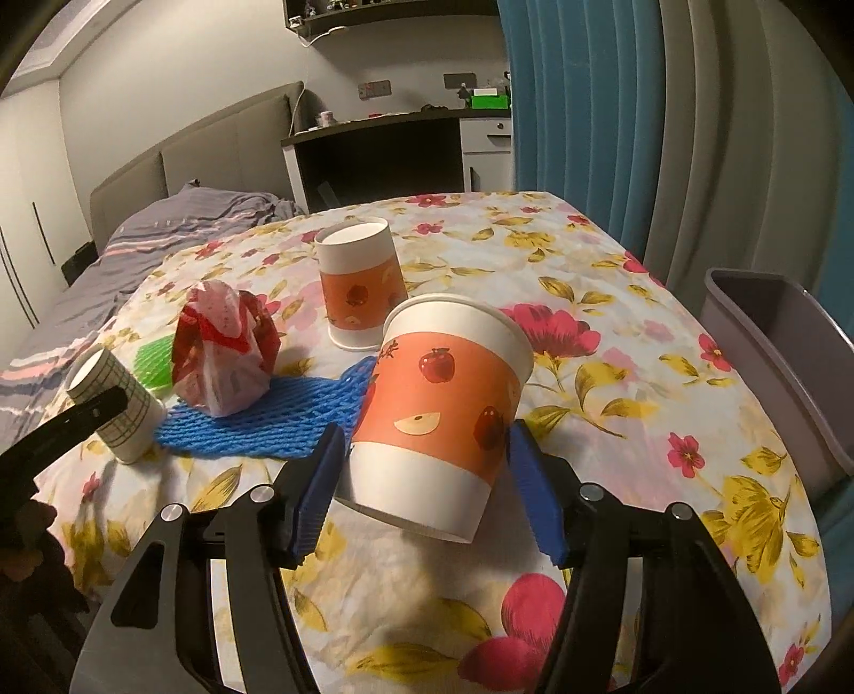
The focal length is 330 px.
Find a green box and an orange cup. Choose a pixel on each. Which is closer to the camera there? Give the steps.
Green box: at (479, 102), depth ≈ 123.0 cm
Orange cup: at (455, 364), depth ≈ 10.9 cm
Depths: 10.9 < 123.0
Answer: orange cup
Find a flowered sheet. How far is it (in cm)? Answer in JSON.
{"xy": [630, 394], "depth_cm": 18.2}
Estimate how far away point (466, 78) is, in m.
1.32
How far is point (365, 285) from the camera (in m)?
0.21
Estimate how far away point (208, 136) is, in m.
1.20
